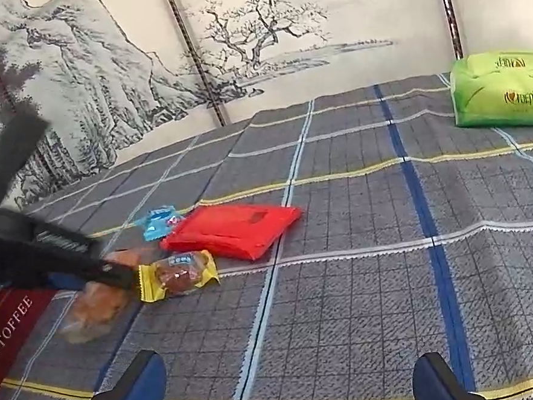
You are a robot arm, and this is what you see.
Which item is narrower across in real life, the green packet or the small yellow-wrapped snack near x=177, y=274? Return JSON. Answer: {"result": "small yellow-wrapped snack"}
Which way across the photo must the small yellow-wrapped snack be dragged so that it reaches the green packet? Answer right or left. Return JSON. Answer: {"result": "right"}
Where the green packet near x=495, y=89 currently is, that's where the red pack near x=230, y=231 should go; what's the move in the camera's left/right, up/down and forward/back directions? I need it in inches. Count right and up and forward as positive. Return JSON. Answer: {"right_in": 9.3, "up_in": 5.4, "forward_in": 0.1}
